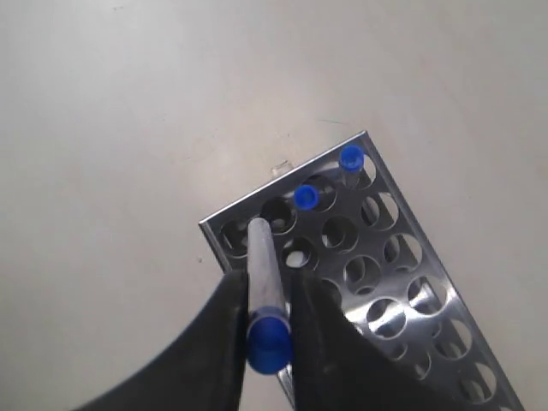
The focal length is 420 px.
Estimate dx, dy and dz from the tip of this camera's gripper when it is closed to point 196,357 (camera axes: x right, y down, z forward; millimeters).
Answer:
(-13, -2, -46)

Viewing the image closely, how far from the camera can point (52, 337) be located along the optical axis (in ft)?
1.010

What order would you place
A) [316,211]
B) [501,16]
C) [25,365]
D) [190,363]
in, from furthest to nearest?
[501,16], [25,365], [316,211], [190,363]

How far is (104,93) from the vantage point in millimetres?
326

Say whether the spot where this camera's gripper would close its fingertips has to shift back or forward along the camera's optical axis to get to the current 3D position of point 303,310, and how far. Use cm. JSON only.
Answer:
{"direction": "back", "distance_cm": 2.6}

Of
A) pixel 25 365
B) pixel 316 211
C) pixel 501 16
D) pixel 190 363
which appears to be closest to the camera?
pixel 190 363

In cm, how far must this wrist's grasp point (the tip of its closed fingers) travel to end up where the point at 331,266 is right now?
12.0

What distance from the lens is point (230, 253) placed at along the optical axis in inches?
9.14

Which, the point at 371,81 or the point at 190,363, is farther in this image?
the point at 371,81

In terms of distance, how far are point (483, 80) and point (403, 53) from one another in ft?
0.218

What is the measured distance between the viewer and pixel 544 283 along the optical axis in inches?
12.74

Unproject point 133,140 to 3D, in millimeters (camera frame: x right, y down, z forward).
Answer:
(-107, -36, 323)

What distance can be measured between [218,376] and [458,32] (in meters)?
0.350

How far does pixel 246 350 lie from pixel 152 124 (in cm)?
25.0

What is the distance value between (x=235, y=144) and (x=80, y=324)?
6.84 inches

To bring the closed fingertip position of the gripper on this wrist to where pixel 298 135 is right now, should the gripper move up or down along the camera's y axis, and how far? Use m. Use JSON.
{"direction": "up", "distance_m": 0.072}

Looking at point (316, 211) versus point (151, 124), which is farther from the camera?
point (151, 124)

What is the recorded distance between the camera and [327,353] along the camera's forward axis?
0.076m

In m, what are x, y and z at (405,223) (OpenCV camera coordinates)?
(0.074, 0.020, 0.237)

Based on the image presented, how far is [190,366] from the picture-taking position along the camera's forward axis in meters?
0.071

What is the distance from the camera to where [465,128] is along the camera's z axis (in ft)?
1.094

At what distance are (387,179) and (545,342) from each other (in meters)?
0.202

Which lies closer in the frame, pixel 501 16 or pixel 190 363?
pixel 190 363

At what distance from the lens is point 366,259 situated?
0.237 meters

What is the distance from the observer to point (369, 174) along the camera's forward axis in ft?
0.796

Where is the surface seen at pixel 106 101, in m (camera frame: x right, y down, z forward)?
(-0.127, -0.066, 0.325)

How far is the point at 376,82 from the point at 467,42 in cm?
8.1
